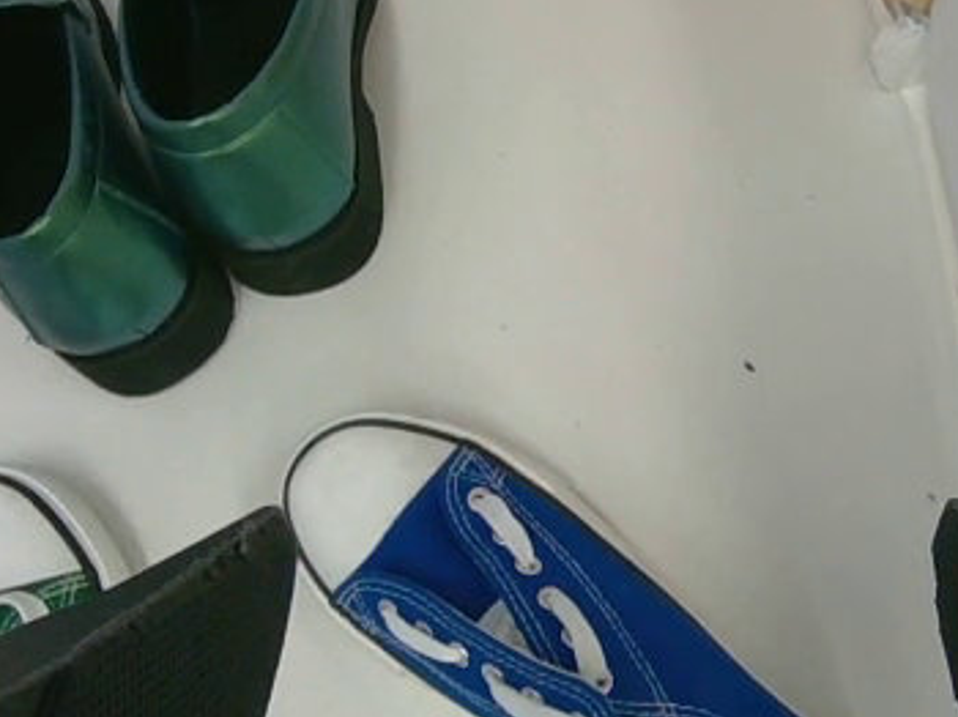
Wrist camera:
Prompt: Is the end effector positioned to the right of the green white-toed sneaker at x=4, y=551? Answer yes or no.
Response: yes

Prompt: Relative to the shoe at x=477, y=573, which way is the green white-toed sneaker in the photo: right or left?
Response: left

Prompt: Would a 60 mm forward shift leave the gripper's fingertips short of the shoe? Answer yes or no.
Response: yes

